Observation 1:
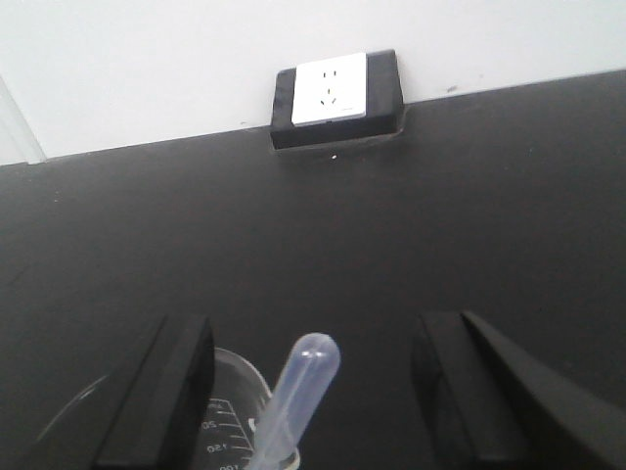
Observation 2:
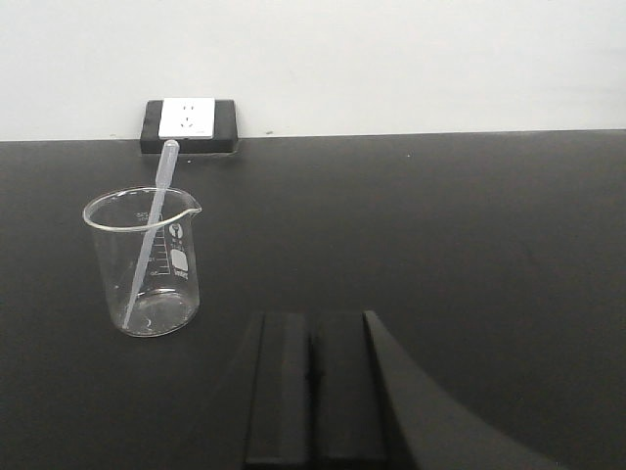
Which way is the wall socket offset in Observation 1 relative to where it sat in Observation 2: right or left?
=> right
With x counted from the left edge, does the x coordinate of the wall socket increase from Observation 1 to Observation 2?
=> no
